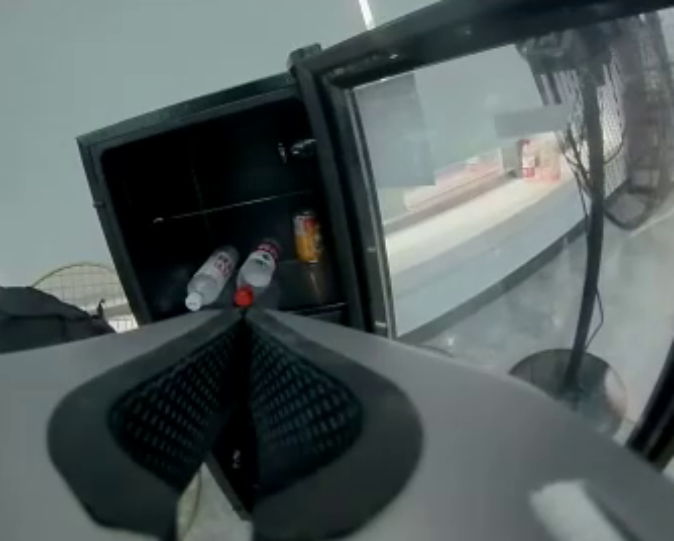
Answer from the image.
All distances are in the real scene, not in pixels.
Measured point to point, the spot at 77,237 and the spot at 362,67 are 45.9 in apart.
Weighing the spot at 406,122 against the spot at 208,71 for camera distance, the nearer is the spot at 406,122.
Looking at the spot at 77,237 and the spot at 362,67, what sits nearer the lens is the spot at 362,67.
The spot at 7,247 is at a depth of 30.8 in.
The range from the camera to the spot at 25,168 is 27.5 in.
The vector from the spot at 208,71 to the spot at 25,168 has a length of 31.9 in.
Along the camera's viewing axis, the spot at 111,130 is 13.1 in out.
